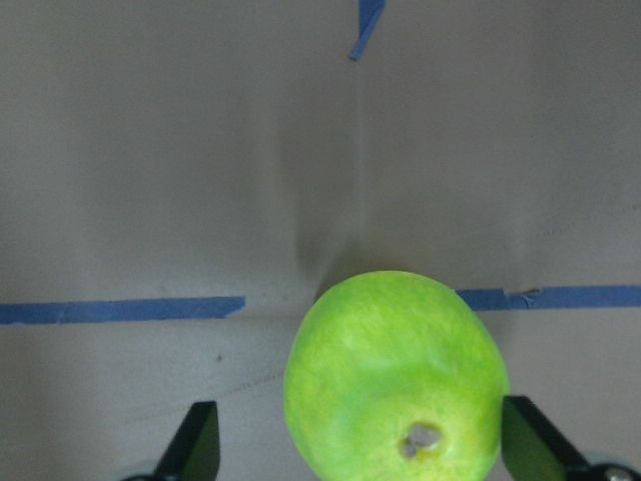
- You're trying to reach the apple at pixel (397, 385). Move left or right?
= right
